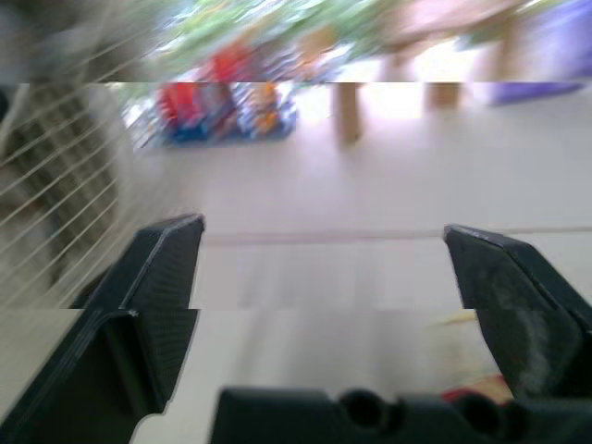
measured depth of point (x=513, y=296) (centimetres): 7.1
estimated depth of point (x=185, y=312) (centimetres): 8.0
point (x=466, y=252)-to-point (x=264, y=373) depth gap (centimetres): 8.6
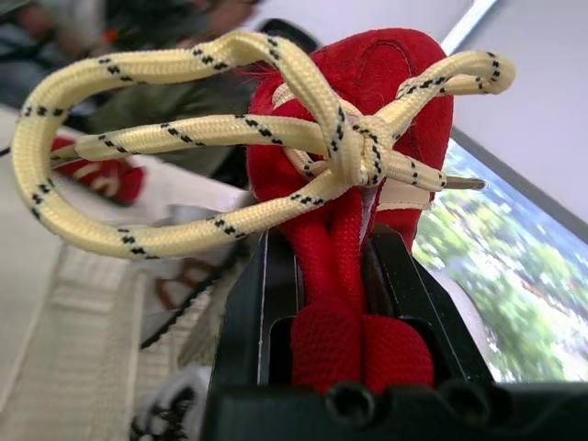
measured depth of point (x=380, y=136) (centimetres): 6.7
estimated depth of point (x=371, y=161) (centimetres): 6.5
point (x=367, y=186)-to-point (x=150, y=415) depth gap (centimetres): 17.8
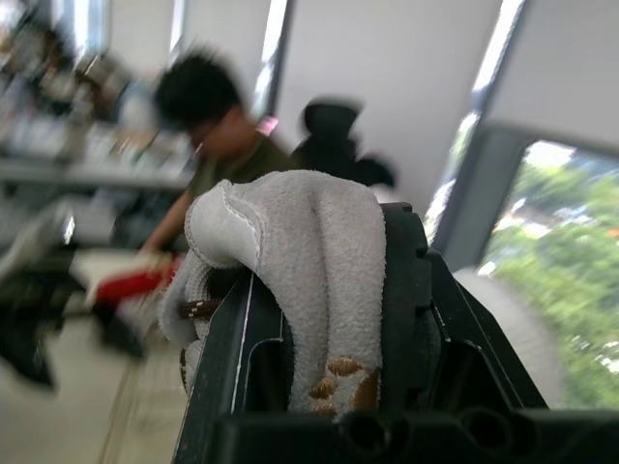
measured depth of point (x=420, y=275) (centimetres): 6.9
estimated depth of point (x=309, y=202) (centimetres): 7.3
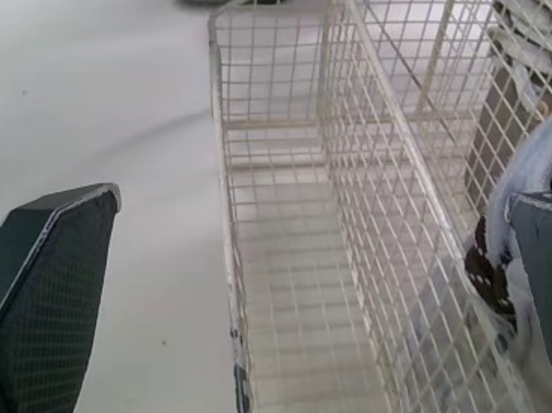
measured depth of point (x=283, y=367) (centimetres): 26.7
estimated depth of point (x=279, y=346) (centimetres): 27.4
